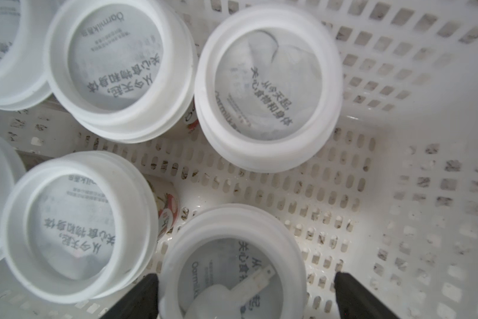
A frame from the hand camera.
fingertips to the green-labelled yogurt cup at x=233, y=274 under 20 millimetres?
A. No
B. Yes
B
